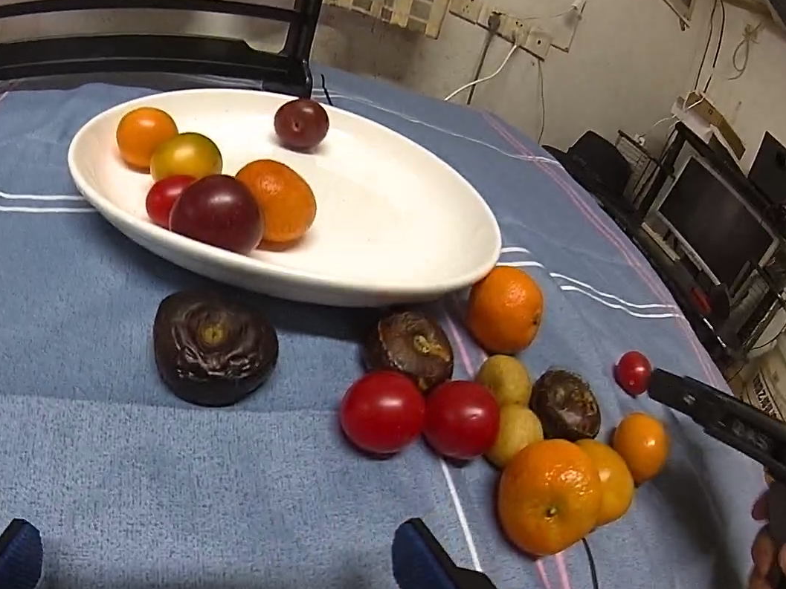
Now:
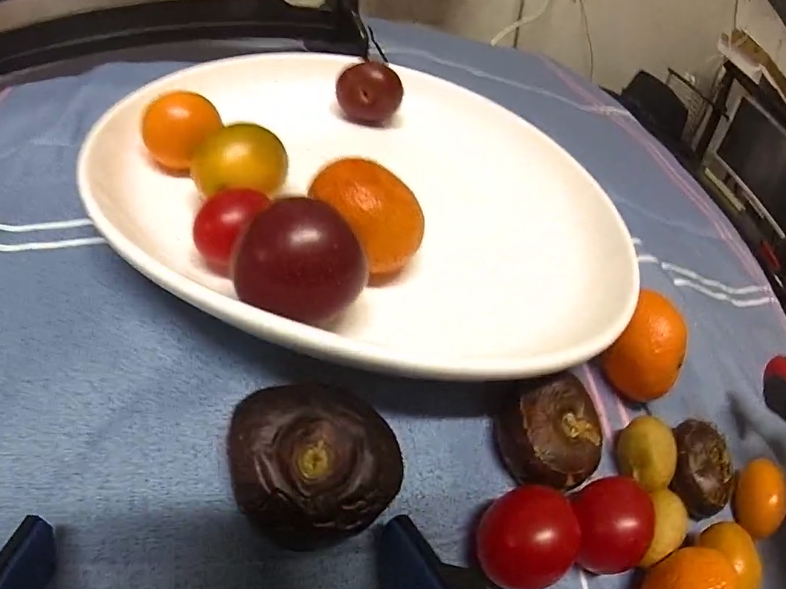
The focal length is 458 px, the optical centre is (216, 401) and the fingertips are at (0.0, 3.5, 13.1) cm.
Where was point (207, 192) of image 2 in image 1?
[159, 177]
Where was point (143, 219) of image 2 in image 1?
[112, 191]
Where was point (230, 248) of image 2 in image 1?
[170, 210]
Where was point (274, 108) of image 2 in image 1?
[222, 131]
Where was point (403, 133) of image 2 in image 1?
[327, 160]
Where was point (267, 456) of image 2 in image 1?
[180, 325]
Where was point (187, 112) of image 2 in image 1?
[152, 123]
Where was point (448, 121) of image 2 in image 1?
[364, 150]
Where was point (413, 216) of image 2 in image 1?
[306, 199]
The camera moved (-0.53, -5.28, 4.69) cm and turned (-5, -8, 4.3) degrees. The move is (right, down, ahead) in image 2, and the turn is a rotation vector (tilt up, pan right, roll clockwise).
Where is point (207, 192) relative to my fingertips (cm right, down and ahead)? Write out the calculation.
In image 1: (159, 177)
Lens distortion: too large to triangulate
Depth ≈ 15.9 cm
Right of the camera ≈ -0.3 cm
Down from the camera ≈ -7.9 cm
From the fingertips = (right, down, depth) − fingertips = (-0.3, -7.9, 15.9) − (0.0, 3.5, 13.1) = (-0.3, -11.4, 2.8) cm
Is that point where the fingertips would close? no
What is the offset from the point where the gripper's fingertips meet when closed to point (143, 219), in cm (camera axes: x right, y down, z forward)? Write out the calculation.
In image 1: (112, 191)
Lens distortion: too large to triangulate
Depth ≈ 16.9 cm
Right of the camera ≈ -2.9 cm
Down from the camera ≈ -7.2 cm
From the fingertips = (right, down, depth) − fingertips = (-2.9, -7.2, 16.9) − (0.0, 3.5, 13.1) = (-2.9, -10.7, 3.8) cm
Is that point where the fingertips would close? no
